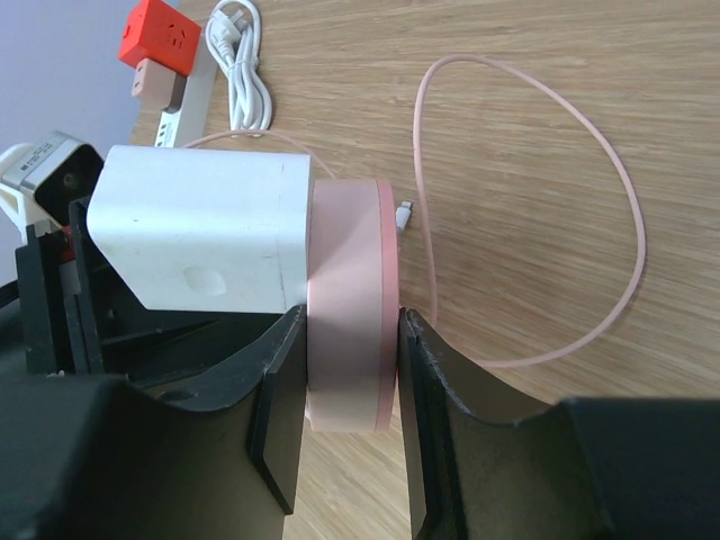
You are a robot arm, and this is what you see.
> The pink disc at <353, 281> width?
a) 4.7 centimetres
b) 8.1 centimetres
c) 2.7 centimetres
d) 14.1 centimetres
c
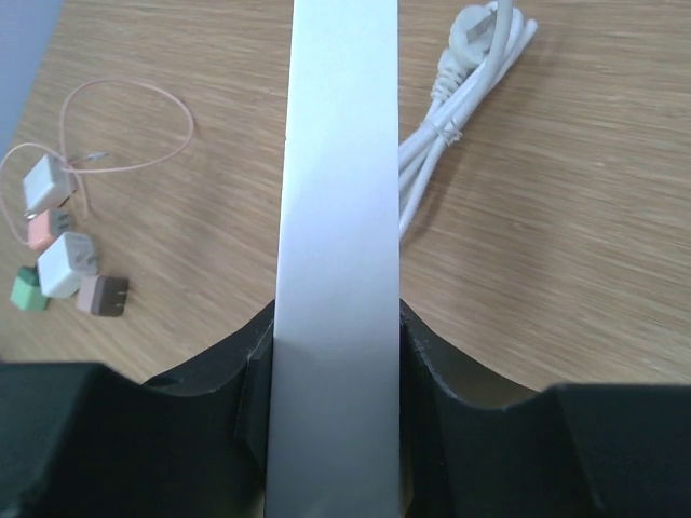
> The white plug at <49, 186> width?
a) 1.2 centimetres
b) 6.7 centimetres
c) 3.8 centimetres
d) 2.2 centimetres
b
